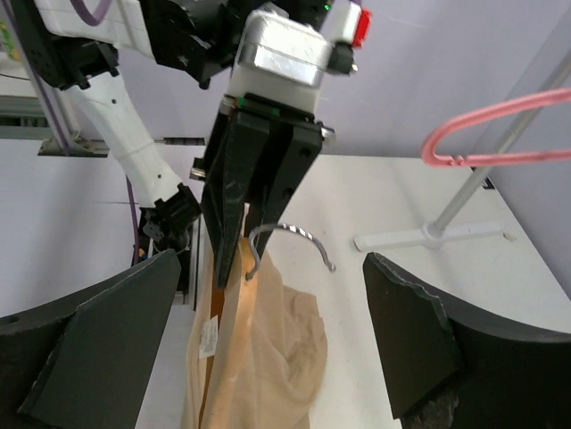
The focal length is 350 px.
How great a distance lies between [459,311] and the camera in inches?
3.30

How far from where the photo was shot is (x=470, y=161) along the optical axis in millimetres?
454

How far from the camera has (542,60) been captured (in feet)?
2.51

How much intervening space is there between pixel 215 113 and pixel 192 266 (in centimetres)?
37.4

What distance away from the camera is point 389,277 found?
11.6 centimetres

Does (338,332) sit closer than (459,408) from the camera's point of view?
No

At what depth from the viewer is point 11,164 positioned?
750 mm

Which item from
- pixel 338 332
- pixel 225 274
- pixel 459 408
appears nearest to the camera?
pixel 459 408

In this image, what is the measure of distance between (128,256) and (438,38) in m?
0.77

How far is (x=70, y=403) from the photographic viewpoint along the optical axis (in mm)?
77

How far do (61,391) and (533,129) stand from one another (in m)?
0.99

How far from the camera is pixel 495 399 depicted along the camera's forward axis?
0.201ft

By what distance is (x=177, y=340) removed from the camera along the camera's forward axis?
0.56m

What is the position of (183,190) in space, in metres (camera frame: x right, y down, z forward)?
(-0.165, -0.047, 0.561)

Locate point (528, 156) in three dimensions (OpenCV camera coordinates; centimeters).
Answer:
(34.1, -8.8, 48.5)

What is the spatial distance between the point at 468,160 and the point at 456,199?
9.03 inches

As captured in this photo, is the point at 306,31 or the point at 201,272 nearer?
the point at 306,31
